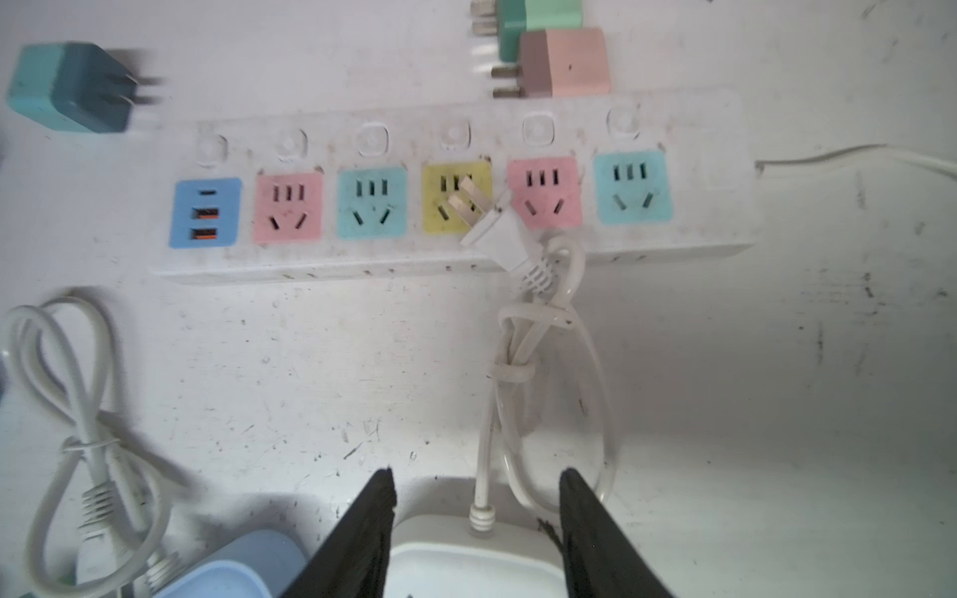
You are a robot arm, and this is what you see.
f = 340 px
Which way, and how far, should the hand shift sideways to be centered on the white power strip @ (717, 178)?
The arm's lateral step to align the jaws with the white power strip @ (717, 178) is 4.5 in to the right.
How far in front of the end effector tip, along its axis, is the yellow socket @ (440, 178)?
The axial distance from the jaws to the yellow socket @ (440, 178) is 4.3 in.
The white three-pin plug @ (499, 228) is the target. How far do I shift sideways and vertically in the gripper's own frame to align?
The sideways and vertical offset from the gripper's axis to the white three-pin plug @ (499, 228) is 0.4 in to the right and 1.9 in up.
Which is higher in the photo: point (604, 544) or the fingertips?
In the photo, the fingertips appear higher than point (604, 544).
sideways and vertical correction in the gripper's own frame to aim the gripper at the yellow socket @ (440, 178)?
The sideways and vertical offset from the gripper's axis to the yellow socket @ (440, 178) is 0.6 in to the left and 2.4 in up.
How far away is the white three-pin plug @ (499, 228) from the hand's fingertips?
Right now, the white three-pin plug @ (499, 228) is 3.4 in from the gripper tips.
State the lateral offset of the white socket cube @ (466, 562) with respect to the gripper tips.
The left/right gap between the gripper fingers and the white socket cube @ (466, 562) measures 0.1 in to the left.
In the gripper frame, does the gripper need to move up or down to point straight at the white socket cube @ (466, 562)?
For pointing at the white socket cube @ (466, 562), the required vertical shift in the gripper frame is down.
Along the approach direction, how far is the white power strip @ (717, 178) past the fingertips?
Along where the gripper points, the separation between its tips and the white power strip @ (717, 178) is 4.0 in.
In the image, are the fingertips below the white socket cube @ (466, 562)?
No.
